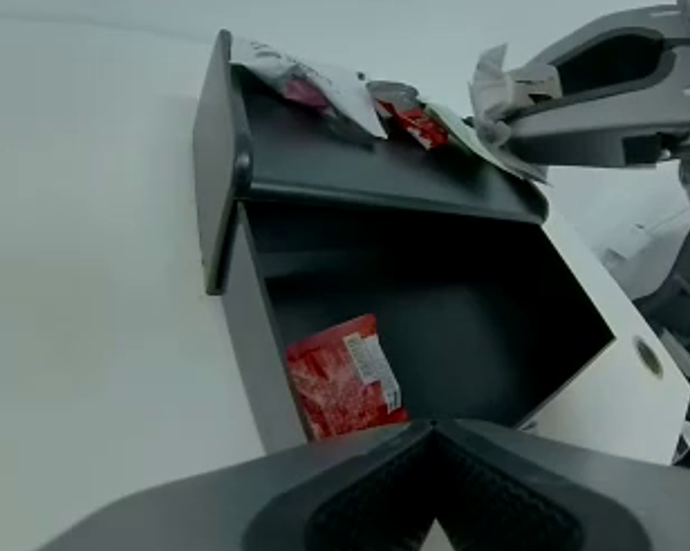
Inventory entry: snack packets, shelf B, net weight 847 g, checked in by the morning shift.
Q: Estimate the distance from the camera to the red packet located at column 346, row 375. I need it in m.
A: It's roughly 0.160 metres from the lens.
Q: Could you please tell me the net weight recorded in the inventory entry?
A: The recorded net weight is 847 g.
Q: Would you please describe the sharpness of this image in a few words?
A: Soft and slightly blurry
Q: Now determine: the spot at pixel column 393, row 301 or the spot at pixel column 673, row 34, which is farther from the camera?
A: The spot at pixel column 393, row 301 is deeper.
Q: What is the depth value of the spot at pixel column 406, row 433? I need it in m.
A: Depth: 0.097 metres.
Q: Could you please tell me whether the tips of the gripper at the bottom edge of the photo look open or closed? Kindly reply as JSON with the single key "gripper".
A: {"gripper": "closed"}
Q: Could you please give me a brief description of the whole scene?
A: A dark storage unit with an open compartment stands on a white surface, with a red packet inside and several packets lying on top. A grey robotic arm reaches in from the upper right, and dark gripper parts are visible along the bottom edge.
